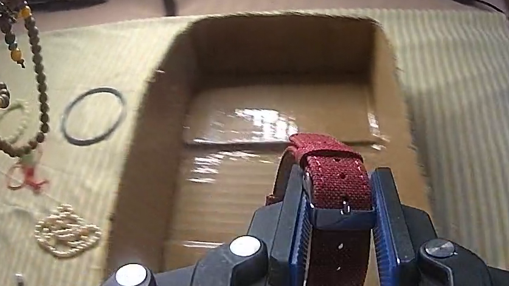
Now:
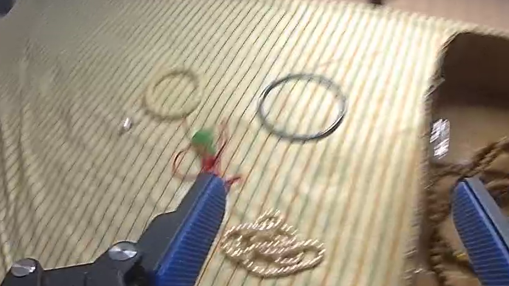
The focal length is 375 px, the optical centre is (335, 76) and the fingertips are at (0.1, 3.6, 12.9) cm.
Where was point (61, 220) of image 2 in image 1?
out of view
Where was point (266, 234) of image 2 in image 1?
[62, 222]
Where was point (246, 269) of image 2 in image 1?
[51, 253]
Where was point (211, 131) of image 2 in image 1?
[32, 148]
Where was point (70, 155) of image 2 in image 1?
out of view
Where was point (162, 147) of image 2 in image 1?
[2, 168]
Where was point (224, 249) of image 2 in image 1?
[37, 239]
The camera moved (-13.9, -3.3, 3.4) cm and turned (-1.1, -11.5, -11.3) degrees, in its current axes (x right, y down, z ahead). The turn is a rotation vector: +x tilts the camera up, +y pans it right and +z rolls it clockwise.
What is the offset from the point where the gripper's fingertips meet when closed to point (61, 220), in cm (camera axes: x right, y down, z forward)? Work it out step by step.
In image 1: out of view, so can't triangulate
Estimated depth: about 22.0 cm
Right of the camera: about -21.5 cm
Down from the camera: about 11.3 cm
From the fingertips = (right, down, depth) - fingertips = (-21.5, 11.3, 22.0) - (0.1, 3.6, 12.9) = (-21.6, 7.7, 9.1) cm
Would closing now pinch that exact spot? no
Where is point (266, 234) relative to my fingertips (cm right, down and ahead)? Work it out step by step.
In image 1: (62, 222)
Lens distortion: too large to triangulate
Estimated depth: about 23.0 cm
Right of the camera: about -4.5 cm
Down from the camera: about 10.4 cm
From the fingertips = (right, down, depth) - fingertips = (-4.5, 10.4, 23.0) - (0.1, 3.6, 12.9) = (-4.6, 6.8, 10.1) cm
Would closing now pinch that exact spot? no
